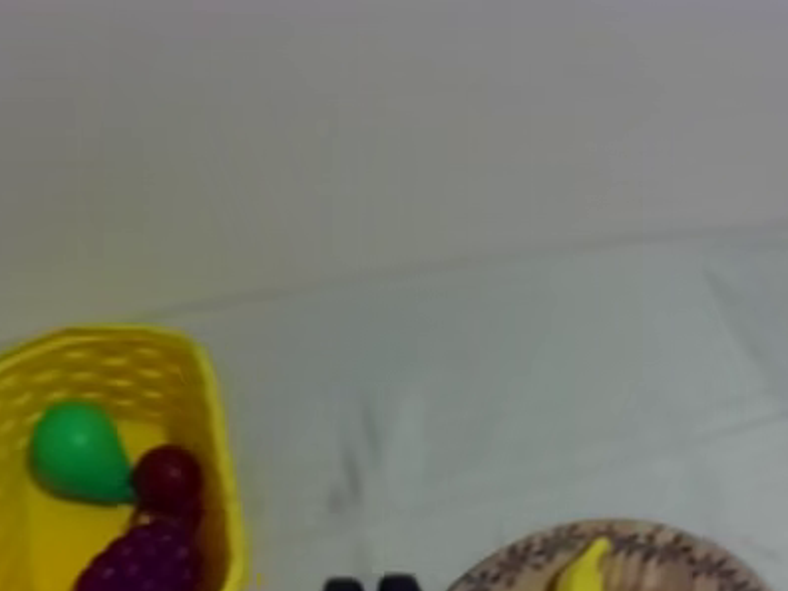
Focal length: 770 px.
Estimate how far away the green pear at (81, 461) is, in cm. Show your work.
Real size ~ 7.3 cm
Endpoints: (81, 402), (81, 502)
Size in pixels = 502 - 402 = 100 px
Distance = focal length * real size / size in pixels = 770 * 7.3 / 100 = 56.2 cm
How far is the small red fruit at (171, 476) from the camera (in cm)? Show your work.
Real size ~ 4.9 cm
Endpoints: (161, 512), (181, 447)
Size in pixels = sqrt((181 - 161)**2 + (512 - 447)**2) = 68 px
Distance = focal length * real size / size in pixels = 770 * 4.9 / 68 = 55.5 cm
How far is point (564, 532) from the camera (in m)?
0.553
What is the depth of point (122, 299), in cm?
63.4
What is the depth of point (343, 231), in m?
0.626
